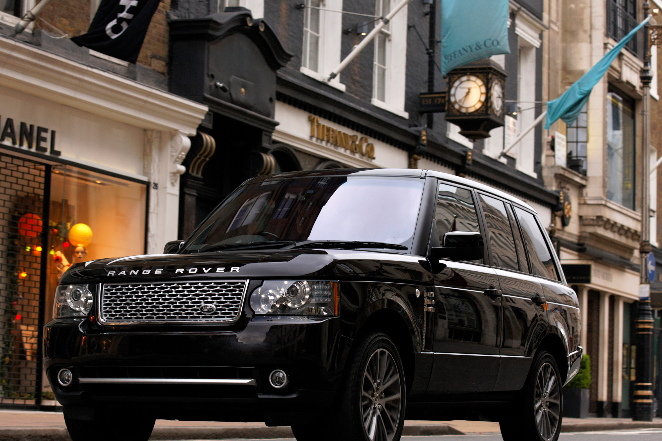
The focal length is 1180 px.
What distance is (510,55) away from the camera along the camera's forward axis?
29344 millimetres

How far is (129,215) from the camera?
16068mm

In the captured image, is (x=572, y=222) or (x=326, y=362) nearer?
(x=326, y=362)

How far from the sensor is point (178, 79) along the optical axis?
54.0ft

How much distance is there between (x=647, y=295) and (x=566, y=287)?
55.2ft

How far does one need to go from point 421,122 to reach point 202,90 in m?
8.63

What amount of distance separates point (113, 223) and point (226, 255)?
29.5 ft

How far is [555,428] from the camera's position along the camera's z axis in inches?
392

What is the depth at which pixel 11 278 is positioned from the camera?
46.2 feet

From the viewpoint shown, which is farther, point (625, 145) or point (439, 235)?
point (625, 145)

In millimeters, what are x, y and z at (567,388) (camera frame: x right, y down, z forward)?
(5203, 3708, 26228)

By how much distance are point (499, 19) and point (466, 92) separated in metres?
3.05

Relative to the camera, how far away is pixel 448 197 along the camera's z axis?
8.48m

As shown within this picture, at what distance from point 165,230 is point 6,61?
3.73 metres

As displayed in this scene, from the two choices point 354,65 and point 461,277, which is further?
point 354,65

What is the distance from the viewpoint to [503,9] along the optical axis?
794 inches

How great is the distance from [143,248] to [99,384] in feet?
29.9

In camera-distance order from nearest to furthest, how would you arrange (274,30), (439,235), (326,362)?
1. (326,362)
2. (439,235)
3. (274,30)

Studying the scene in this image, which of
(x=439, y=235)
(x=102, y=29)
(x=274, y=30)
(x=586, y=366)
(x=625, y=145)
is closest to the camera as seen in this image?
(x=439, y=235)

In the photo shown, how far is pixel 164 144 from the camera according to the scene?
53.5 ft

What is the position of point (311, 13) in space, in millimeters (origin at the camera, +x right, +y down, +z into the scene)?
(-343, -3623, 20684)

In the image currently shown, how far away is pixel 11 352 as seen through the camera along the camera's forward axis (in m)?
14.1

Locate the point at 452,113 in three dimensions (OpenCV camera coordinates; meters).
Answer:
(2.37, -2.09, 23.16)
